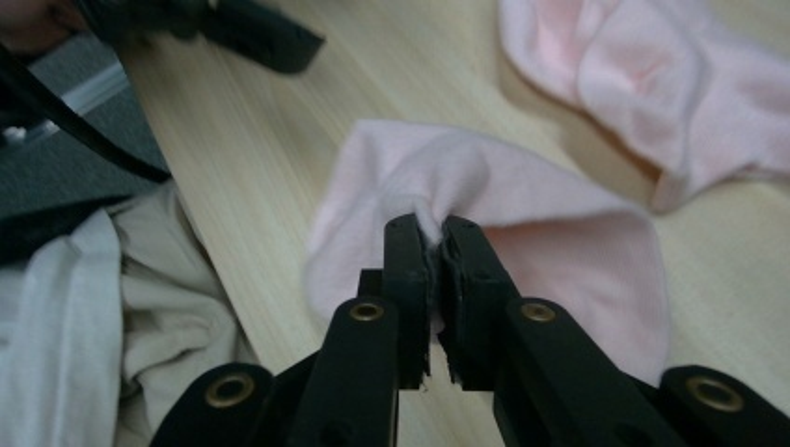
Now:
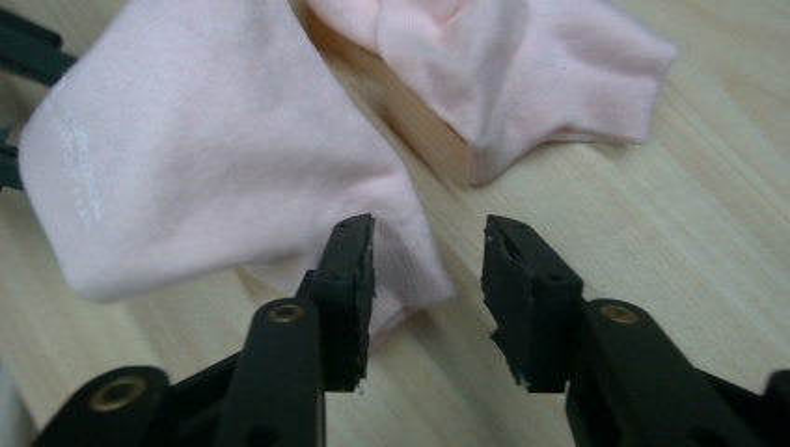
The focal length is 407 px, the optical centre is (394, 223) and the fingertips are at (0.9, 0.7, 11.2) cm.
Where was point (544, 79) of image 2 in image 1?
[729, 124]
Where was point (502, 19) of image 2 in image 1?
[698, 74]
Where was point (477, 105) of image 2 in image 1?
[680, 142]
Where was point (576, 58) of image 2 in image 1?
[759, 108]
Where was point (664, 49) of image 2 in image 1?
out of view
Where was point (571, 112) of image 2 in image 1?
[754, 153]
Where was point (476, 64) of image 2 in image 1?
[680, 108]
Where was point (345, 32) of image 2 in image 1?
[543, 86]
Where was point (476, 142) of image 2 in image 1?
[676, 173]
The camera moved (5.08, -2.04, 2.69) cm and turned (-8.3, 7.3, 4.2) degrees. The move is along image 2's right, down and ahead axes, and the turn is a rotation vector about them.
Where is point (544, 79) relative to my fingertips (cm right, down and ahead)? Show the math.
In image 1: (729, 124)
Lens distortion: small
Without the rotation = (729, 124) rotated by (8.3, -7.3, -4.2) degrees = (654, 49)
Parallax in x = 654 - 544 = 110 px
Pixels from centre = 654 - 394 = 260 px
Depth = (focal length · move right - pixels from centre · move ahead) / parallax = (407 · 5.08 - 260 · 2.69) / 110 = (2067.56 - 699.4) / 110 = 1368.16 / 110 = 12.4 cm
Right of the camera = (x - centre x) · depth / focal length = (544 - 394) · 12.4 / 407 = 4.6 cm
Down from the camera = (y - centre y) · depth / focal length = (79 - 223) · 12.4 / 407 = -4.4 cm
From the fingertips = (right, down, depth) - fingertips = (4.6, -4.4, 12.4) - (0.9, 0.7, 11.2) = (3.7, -5.1, 1.2) cm
Would closing now pinch that exact spot? no
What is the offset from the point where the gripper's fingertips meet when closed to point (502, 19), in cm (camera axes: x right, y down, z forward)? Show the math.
In image 1: (698, 74)
Lens distortion: small
Without the rotation = (698, 74) rotated by (8.3, -7.3, -4.2) degrees = (627, -2)
Parallax in x = 627 - 502 = 125 px
Pixels from centre = 627 - 394 = 233 px
Depth = (focal length · move right - pixels from centre · move ahead) / parallax = (407 · 5.08 - 233 · 2.69) / 125 = (2067.56 - 626.77) / 125 = 1440.79 / 125 = 11.5 cm
Right of the camera = (x - centre x) · depth / focal length = (502 - 394) · 11.5 / 407 = 3.1 cm
Down from the camera = (y - centre y) · depth / focal length = (19 - 223) · 11.5 / 407 = -5.8 cm
From the fingertips = (right, down, depth) - fingertips = (3.1, -5.8, 11.5) - (0.9, 0.7, 11.2) = (2.2, -6.5, 0.3) cm
Would closing now pinch that exact spot? no
